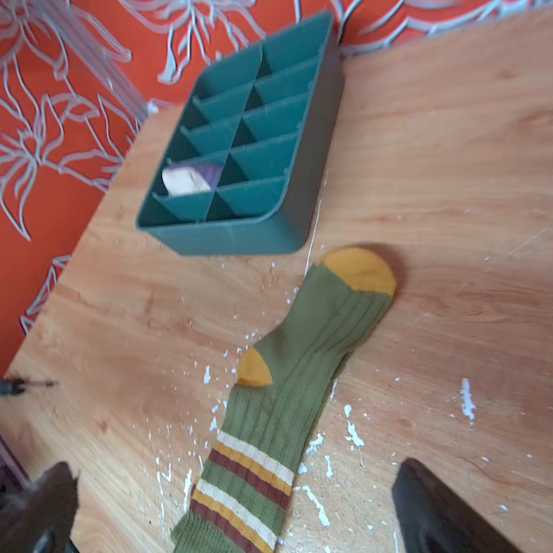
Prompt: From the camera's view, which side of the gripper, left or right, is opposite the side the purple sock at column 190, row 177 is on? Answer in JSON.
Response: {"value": "right"}

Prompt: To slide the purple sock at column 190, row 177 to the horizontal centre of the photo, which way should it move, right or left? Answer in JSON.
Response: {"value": "right"}

